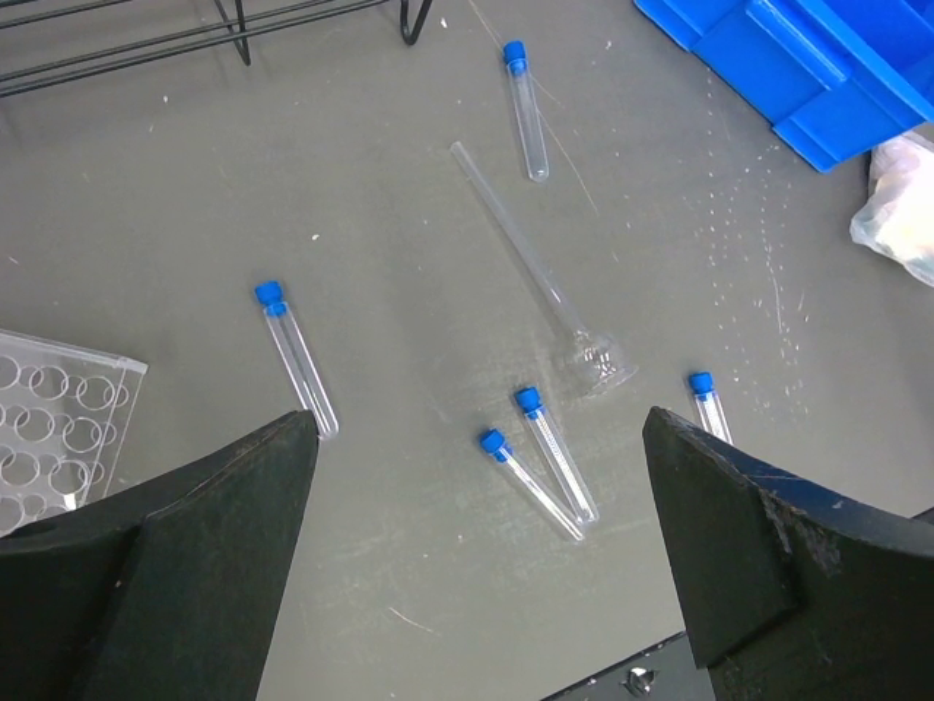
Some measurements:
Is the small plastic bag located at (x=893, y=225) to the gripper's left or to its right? Should be right.
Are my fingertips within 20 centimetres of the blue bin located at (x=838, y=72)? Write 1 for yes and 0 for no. 0
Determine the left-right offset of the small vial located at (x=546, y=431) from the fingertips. My estimate is 4.0 centimetres to the right.
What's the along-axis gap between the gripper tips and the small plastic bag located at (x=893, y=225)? 24.6 centimetres more.
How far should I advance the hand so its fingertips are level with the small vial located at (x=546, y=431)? 9.7 centimetres forward.
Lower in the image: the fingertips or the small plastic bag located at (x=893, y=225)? The fingertips are lower in the image.
